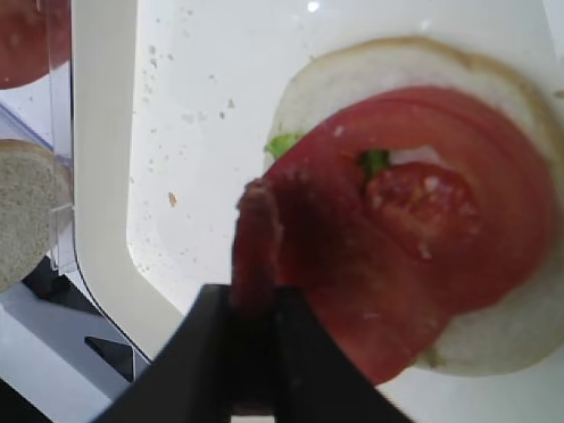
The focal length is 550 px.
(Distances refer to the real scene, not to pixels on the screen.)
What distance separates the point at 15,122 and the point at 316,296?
244mm

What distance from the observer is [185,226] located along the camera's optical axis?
24.3cm

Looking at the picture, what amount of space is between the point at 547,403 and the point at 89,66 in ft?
0.629

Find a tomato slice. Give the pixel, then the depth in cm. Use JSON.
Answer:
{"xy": [478, 206], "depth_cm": 12.5}

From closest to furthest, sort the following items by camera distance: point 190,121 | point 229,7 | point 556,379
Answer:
point 556,379 < point 229,7 < point 190,121

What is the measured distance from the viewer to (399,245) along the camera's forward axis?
13.8 centimetres

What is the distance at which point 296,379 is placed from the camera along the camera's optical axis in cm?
8.4

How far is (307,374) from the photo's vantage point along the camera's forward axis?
0.085 m

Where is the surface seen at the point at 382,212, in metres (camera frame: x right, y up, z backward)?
(0.025, 0.000, -0.139)

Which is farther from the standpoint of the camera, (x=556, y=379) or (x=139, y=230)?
(x=139, y=230)

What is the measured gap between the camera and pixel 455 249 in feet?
0.430

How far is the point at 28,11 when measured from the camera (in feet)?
0.697

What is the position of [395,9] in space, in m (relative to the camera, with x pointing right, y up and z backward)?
(0.029, 0.052, -0.143)

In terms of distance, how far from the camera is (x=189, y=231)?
243mm

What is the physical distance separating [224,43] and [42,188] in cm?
14.3

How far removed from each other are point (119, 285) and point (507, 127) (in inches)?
8.48

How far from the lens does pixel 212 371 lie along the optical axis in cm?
8.6

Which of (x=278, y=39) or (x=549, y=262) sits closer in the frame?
(x=549, y=262)

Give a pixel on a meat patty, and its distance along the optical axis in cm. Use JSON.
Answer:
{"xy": [256, 233], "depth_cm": 11.3}
